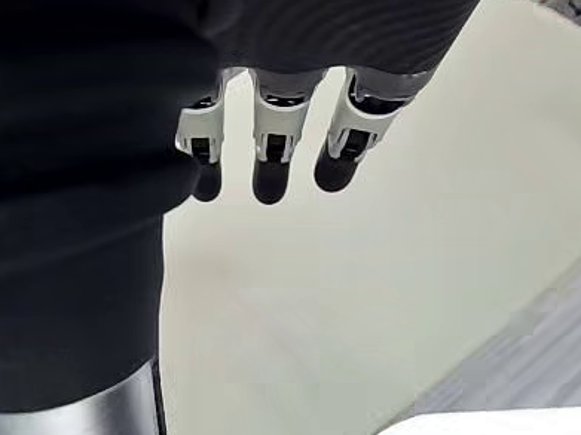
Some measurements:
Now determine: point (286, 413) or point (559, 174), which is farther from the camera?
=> point (559, 174)
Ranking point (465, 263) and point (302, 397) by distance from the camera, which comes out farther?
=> point (465, 263)
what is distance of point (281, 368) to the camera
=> 19.7 cm
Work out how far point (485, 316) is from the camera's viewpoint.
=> 23.7 cm
